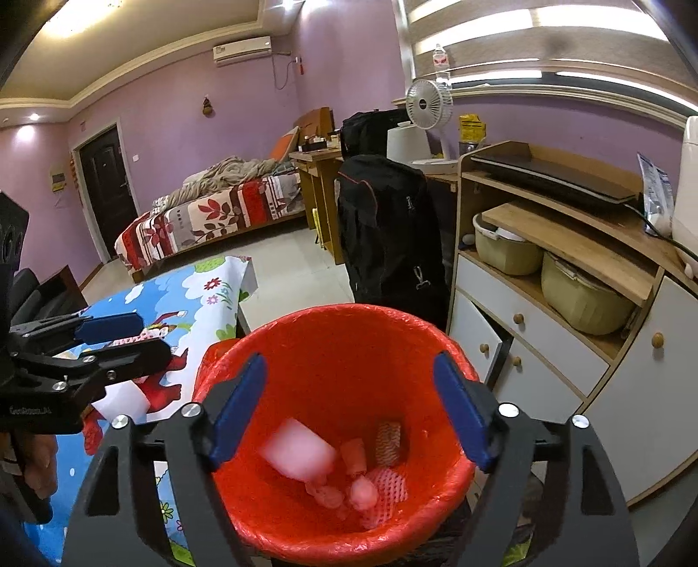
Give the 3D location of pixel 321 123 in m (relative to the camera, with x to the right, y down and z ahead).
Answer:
(-0.254, -1.443, 2.031)

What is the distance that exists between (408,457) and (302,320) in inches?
9.69

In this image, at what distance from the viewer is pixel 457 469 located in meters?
0.137

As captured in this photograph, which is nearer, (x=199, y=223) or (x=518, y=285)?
(x=518, y=285)

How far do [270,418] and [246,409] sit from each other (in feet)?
0.799

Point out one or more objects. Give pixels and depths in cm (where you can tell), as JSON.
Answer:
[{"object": "net", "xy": [388, 484]}, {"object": "blurred block", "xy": [299, 449]}, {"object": "scrap", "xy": [388, 442], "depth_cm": 35.5}]

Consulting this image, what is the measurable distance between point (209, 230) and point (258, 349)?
2201mm

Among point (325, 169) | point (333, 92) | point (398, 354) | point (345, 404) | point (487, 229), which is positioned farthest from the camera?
point (333, 92)

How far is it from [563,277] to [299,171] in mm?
2228

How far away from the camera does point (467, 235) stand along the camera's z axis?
0.641 meters

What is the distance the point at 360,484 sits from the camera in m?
0.309

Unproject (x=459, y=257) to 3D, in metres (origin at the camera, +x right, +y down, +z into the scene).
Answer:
(0.287, -0.083, 0.670)

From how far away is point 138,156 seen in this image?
8.315 feet

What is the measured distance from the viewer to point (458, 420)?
83 millimetres

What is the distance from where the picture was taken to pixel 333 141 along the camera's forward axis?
1.846 m

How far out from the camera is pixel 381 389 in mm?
336

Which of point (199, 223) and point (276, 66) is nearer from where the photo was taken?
point (199, 223)

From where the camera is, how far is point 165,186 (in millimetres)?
2916
